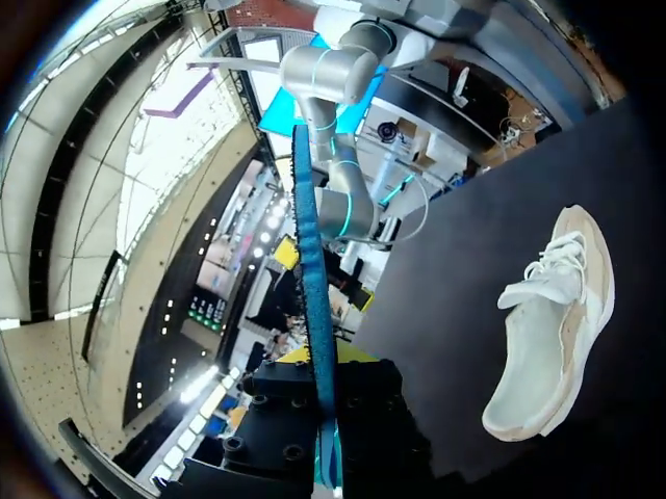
Estimate depth: point (163, 265).
a. 4.4 m
b. 9.1 m
c. 2.1 m
Answer: a
What is the distance between point (250, 296) and point (336, 322), measured point to point?
a. 2.9 m
b. 4.5 m
c. 7.1 m
d. 1.8 m
Answer: b
How far back from the lens is point (250, 296)?
a. 12.9 m
b. 26.7 m
c. 6.2 m
d. 55.3 m
Answer: c
I wonder if point (410, 126) is further away from the camera than point (442, 226).
a. No
b. Yes
Answer: b
